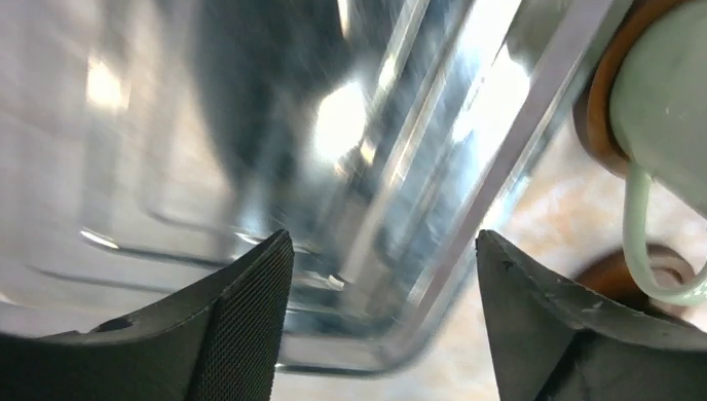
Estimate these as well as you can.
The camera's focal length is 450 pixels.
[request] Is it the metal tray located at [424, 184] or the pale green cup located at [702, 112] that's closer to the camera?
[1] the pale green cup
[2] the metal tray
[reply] 1
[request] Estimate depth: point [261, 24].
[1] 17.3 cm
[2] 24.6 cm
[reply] 1
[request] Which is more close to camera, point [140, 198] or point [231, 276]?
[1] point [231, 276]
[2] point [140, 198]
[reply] 1
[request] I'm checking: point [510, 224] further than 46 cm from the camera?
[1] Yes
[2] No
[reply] 2
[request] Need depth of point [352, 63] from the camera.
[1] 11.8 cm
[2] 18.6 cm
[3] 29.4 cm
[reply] 2
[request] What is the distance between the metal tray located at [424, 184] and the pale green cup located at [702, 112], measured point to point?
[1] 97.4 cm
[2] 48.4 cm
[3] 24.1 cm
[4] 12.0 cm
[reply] 4
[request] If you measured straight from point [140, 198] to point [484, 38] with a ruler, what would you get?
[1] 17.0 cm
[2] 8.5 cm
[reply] 1
